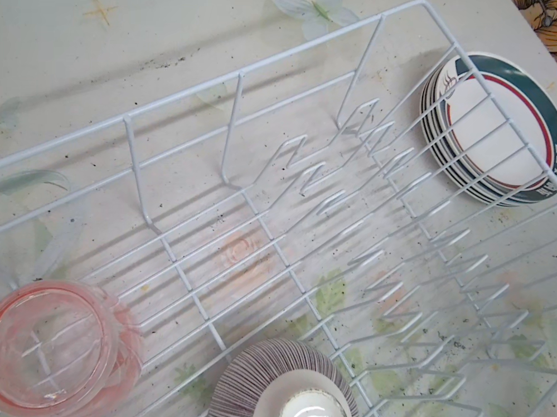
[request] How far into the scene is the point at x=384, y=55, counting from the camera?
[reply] ~0.488 m
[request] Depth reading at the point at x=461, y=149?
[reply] ~0.419 m
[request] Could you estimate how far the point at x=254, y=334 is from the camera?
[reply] ~0.309 m
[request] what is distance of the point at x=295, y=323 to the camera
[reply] ~0.328 m
